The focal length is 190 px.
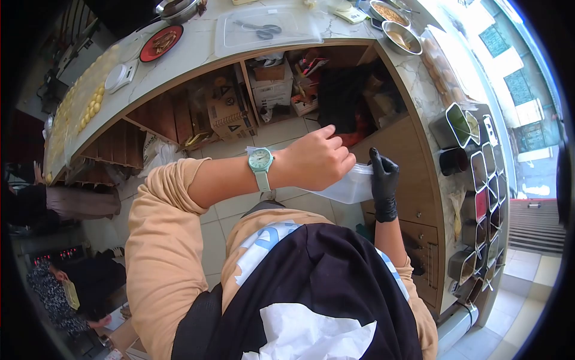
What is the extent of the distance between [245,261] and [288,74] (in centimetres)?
98.9

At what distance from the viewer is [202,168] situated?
0.228 metres

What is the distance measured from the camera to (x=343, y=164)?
10.06 inches

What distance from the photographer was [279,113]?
1.244 metres

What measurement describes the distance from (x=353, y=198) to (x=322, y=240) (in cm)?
10.8

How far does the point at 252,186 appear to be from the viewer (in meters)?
0.243

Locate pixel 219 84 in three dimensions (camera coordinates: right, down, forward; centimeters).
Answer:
(-36.6, -53.1, 84.8)

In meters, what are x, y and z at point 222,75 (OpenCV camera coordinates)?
(-0.364, -0.606, 0.865)

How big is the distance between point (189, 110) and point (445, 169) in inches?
51.97

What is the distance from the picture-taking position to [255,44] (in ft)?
1.545

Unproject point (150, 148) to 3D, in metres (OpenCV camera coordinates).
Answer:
(-0.903, -0.234, 0.956)

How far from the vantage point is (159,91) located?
19.93 inches

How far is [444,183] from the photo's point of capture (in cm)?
50.3

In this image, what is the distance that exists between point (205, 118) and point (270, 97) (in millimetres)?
421

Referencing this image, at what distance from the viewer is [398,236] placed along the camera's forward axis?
323mm

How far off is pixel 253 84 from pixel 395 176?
90.3 centimetres

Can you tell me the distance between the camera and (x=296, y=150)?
9.76 inches

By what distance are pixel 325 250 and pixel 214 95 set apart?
974 millimetres
